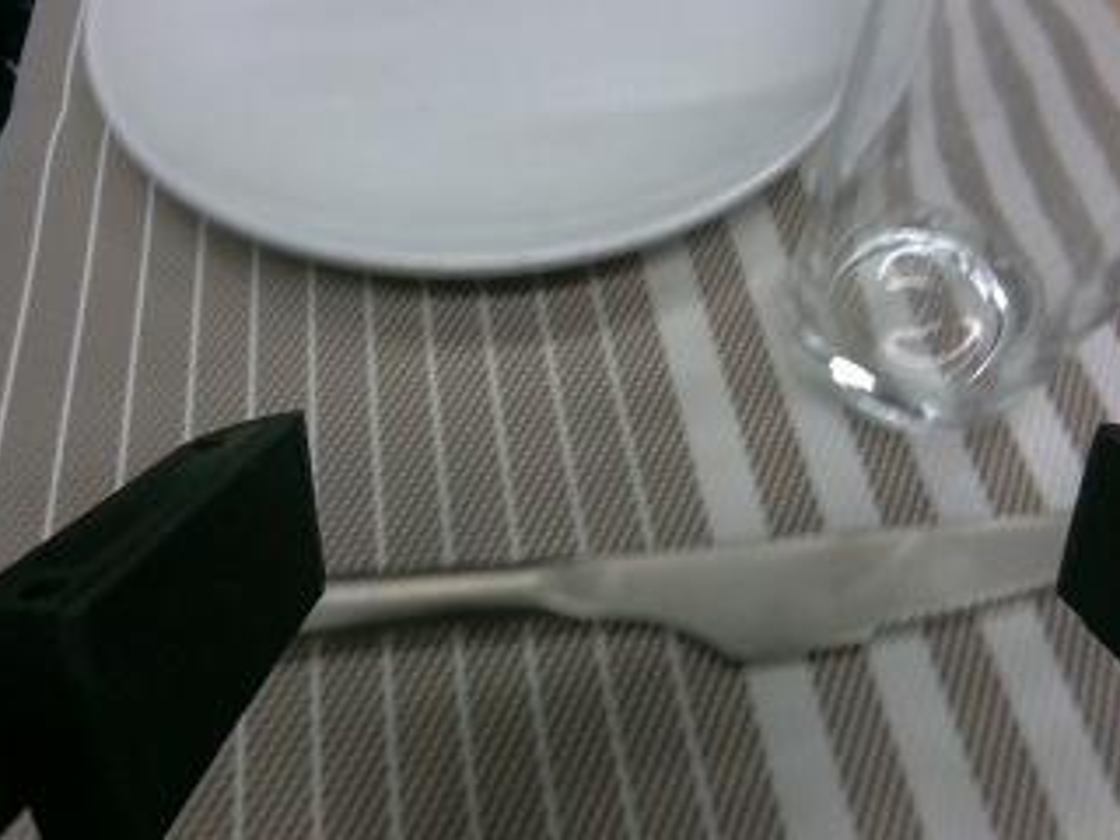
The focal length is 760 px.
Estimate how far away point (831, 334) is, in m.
0.170
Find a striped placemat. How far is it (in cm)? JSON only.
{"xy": [572, 411], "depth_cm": 15.9}
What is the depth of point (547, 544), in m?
0.146
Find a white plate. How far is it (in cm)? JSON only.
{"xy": [442, 138], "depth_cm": 18.8}
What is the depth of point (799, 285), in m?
0.175
